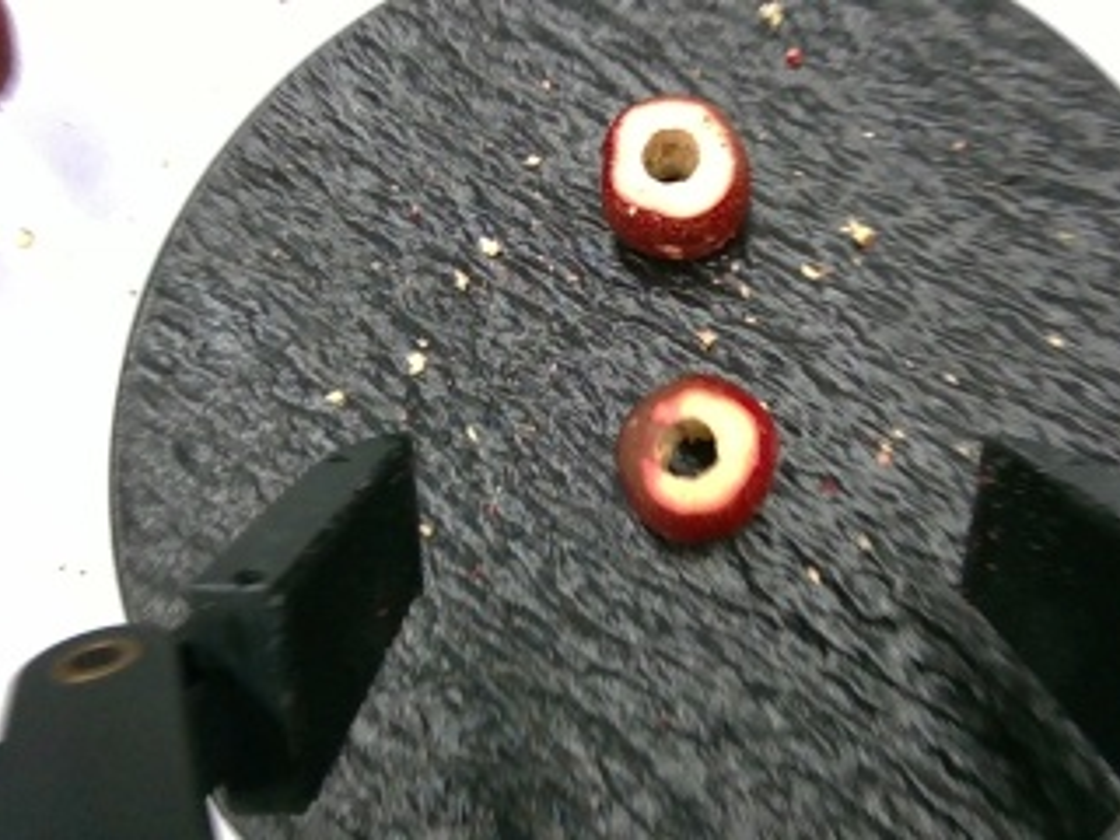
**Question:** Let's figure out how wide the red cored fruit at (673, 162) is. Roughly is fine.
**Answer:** 27 millimetres

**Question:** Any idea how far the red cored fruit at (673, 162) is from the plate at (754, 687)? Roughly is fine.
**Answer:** 101 millimetres

